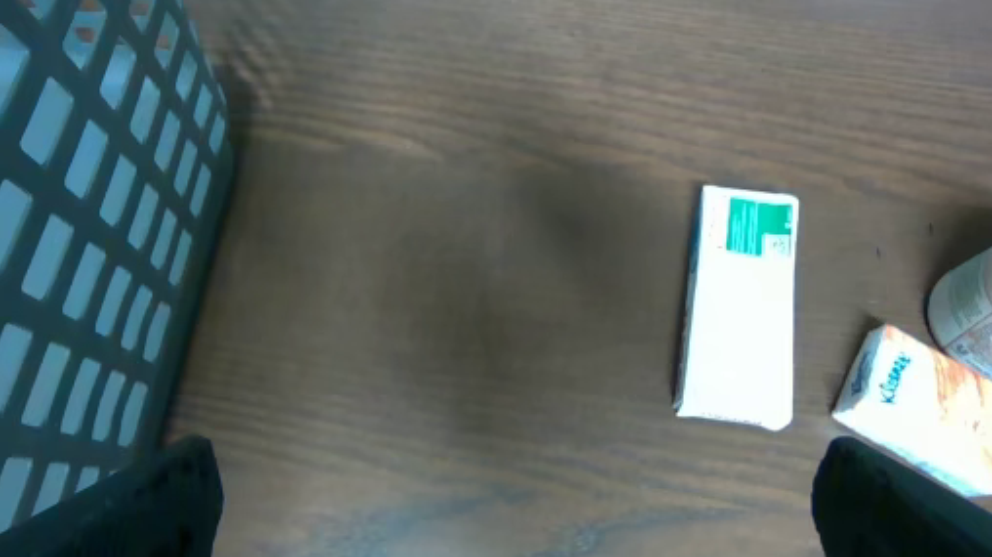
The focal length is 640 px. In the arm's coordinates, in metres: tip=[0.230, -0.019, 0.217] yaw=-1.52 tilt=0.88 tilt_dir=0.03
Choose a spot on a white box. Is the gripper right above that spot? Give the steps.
White box: pixel (735, 376)
Spot straight below the gripper: (496, 515)
Offset right in the picture ≈ 0.113 m
Offset up in the picture ≈ 0.061 m
Picture right, in the arm's axes = (cos(yaw), sin(yaw)) = (cos(-1.52), sin(-1.52)) = (0.051, -0.999)
Picture up, in the arm's axes = (-sin(yaw), cos(yaw)) = (0.999, 0.051)
Move = offset right * picture right + offset up * picture up = 0.113 * (0.051, -0.999) + 0.061 * (0.999, 0.051) = (0.067, -0.110) m
New position = tip + move = (0.230, -0.019) + (0.067, -0.110) = (0.297, -0.129) m
Distance to move = sqrt(0.067^2 + (-0.110)^2) = 0.129 m
Lined up (within 0.02 m)? 0.129 >= 0.02, so no
